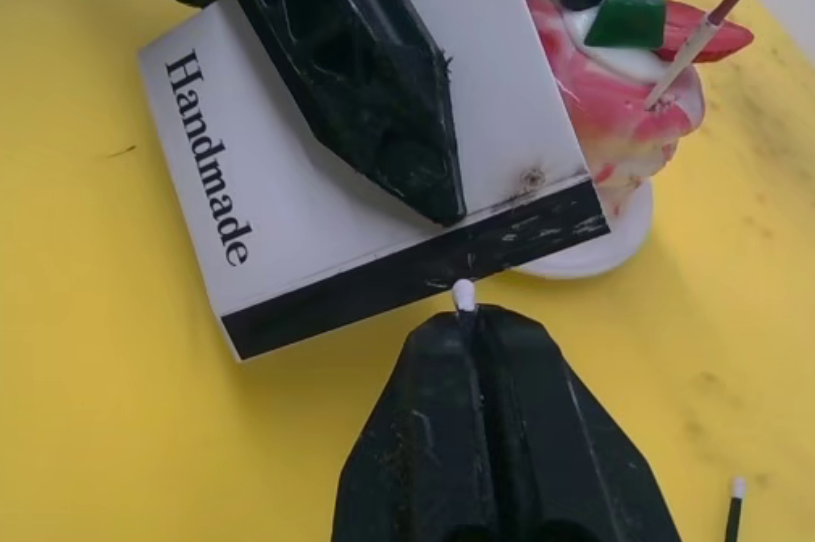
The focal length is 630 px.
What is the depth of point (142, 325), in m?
0.173
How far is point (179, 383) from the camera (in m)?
0.169
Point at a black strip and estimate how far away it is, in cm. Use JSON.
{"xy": [565, 218], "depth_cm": 12.1}
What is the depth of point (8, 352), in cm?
15.8
